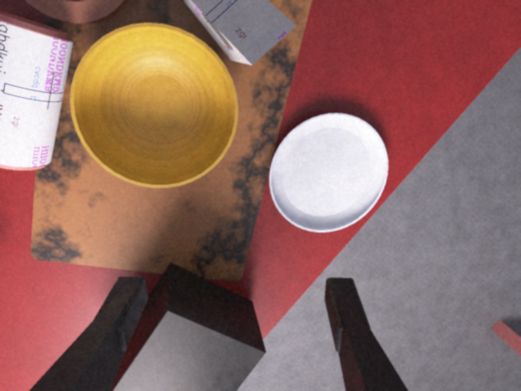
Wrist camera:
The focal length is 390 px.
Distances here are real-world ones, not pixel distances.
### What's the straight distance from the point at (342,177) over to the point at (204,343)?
9.4 inches

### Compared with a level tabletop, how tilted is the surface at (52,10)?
0°

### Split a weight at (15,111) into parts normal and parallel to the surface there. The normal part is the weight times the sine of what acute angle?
74°

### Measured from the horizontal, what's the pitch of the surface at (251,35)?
48°

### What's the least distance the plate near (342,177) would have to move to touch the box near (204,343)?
4.6 inches

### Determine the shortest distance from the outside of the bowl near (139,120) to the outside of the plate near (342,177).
2.6 inches

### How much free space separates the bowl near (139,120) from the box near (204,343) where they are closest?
4.4 inches

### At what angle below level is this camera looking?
67°

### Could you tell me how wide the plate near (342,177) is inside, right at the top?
5.4 inches

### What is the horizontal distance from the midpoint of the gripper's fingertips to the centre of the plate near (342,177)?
6.0 inches

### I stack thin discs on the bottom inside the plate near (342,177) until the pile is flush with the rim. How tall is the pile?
0.4 inches

